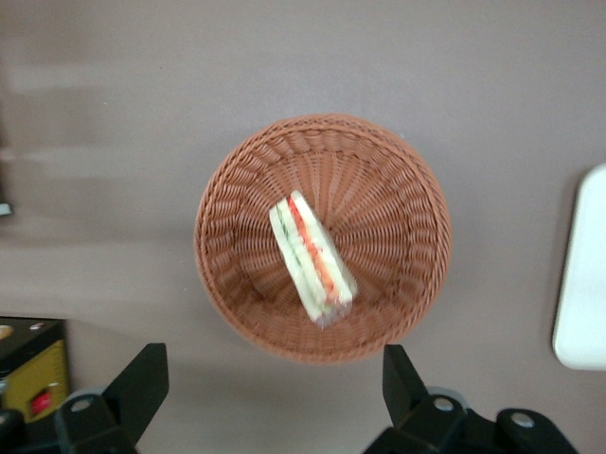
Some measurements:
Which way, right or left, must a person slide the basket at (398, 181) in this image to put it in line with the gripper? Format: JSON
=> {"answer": "left"}
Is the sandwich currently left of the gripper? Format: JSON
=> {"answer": false}
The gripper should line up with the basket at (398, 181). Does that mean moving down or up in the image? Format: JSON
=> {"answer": "up"}
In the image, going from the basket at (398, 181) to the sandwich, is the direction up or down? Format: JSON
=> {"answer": "down"}
